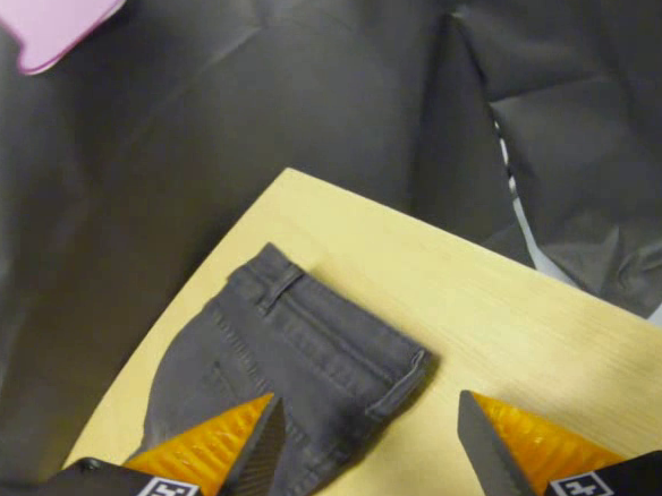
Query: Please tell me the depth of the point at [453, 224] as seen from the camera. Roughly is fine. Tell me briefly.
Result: The point at [453, 224] sits about 60 centimeters away.
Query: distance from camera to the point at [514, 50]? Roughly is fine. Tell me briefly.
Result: Depth: 45 centimeters.
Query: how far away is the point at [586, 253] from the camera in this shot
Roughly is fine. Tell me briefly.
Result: Somewhere near 73 centimeters.
